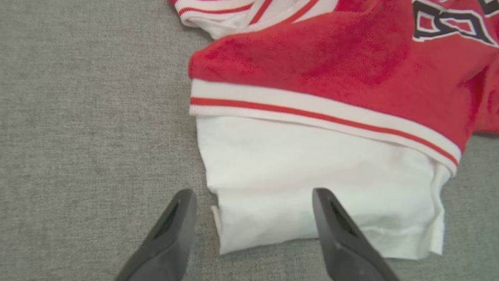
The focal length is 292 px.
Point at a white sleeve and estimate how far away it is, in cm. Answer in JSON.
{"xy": [321, 175], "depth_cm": 15.0}
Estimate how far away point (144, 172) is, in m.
0.14
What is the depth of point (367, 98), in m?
0.16
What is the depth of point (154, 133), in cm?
14.7
